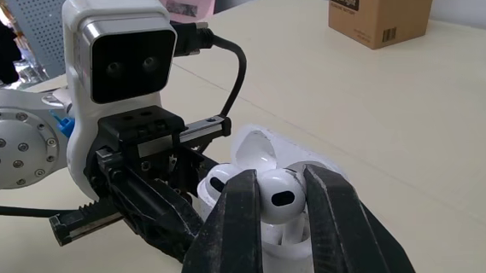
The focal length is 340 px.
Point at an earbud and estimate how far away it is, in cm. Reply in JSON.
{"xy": [281, 184], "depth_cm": 9.3}
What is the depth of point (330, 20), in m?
0.653
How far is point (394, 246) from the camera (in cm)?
6.5
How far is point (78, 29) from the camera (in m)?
0.141
